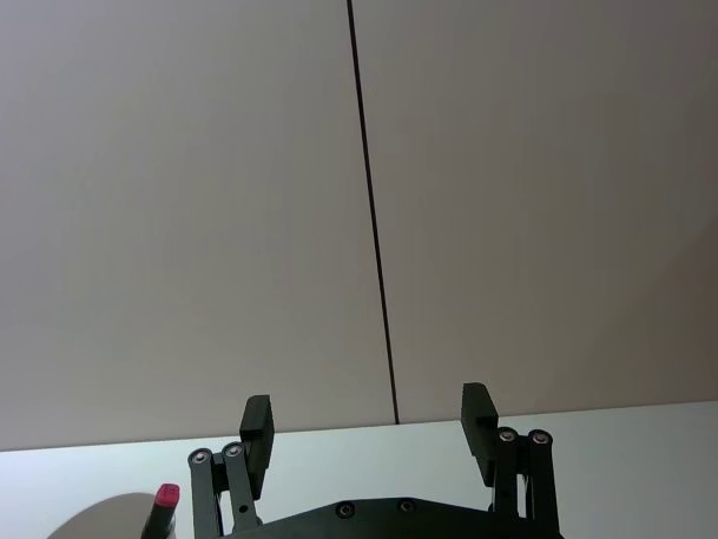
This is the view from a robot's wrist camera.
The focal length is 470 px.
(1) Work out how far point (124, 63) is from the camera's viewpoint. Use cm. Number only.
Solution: 41.0
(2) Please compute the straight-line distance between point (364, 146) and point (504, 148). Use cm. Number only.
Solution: 12.9
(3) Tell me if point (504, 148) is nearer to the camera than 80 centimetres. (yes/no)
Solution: Yes.
